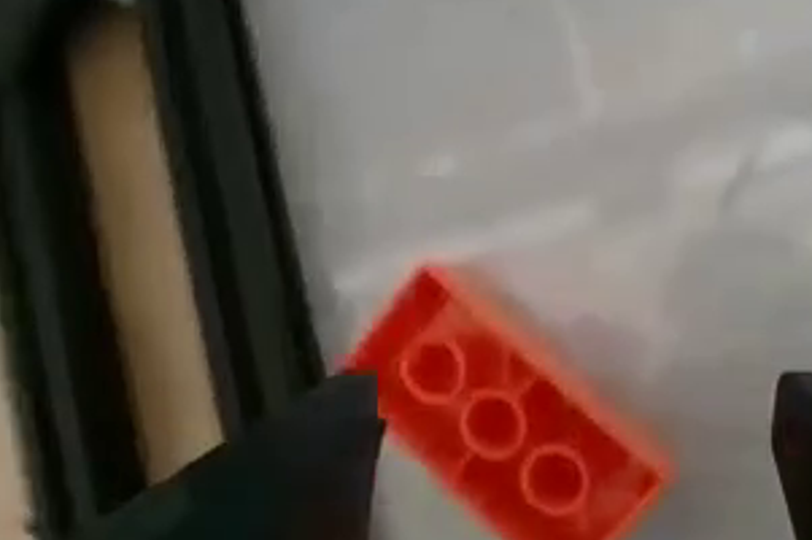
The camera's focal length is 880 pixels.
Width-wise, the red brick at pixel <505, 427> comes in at 0.03 m.
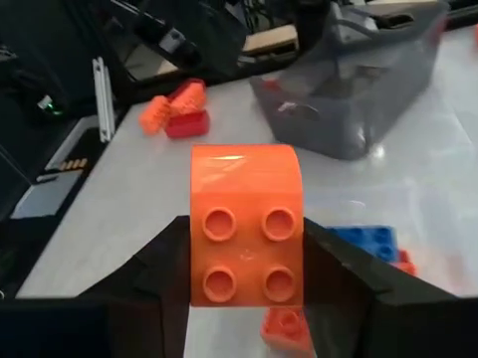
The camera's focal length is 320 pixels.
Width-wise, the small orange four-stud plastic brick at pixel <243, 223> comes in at 0.03 m.
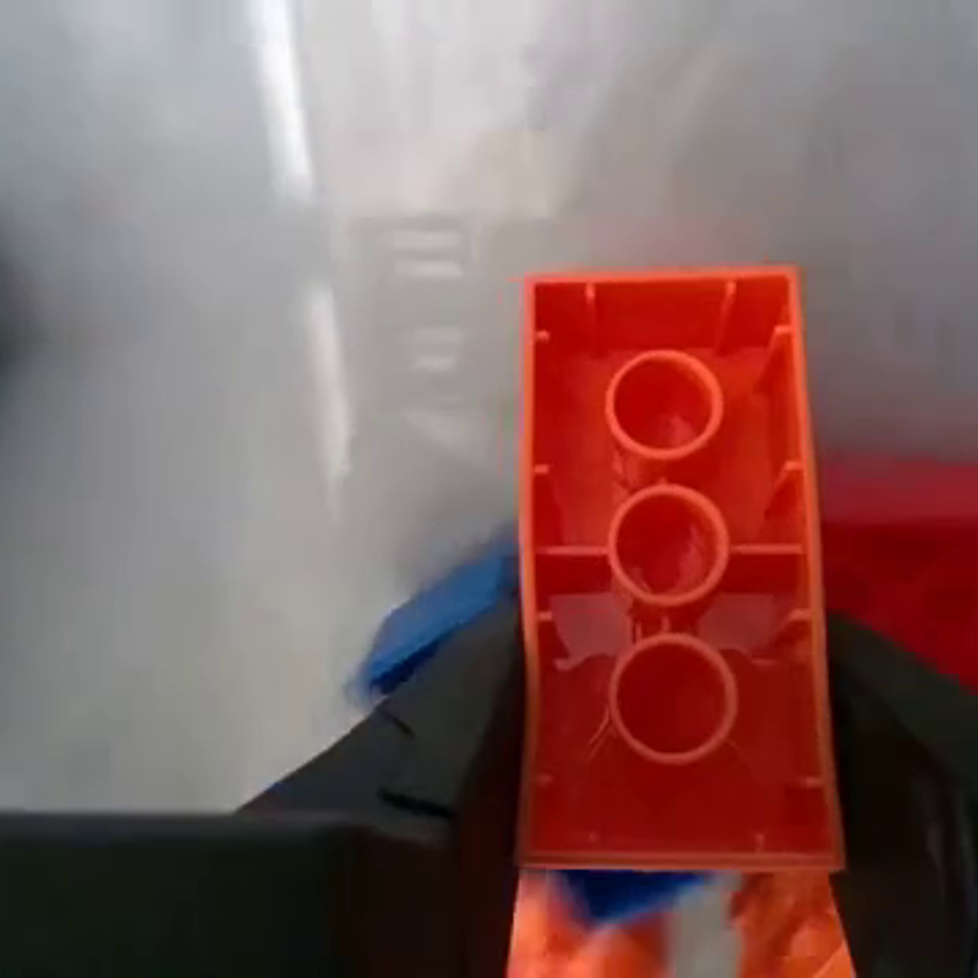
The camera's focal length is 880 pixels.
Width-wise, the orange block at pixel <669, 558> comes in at 0.03 m.
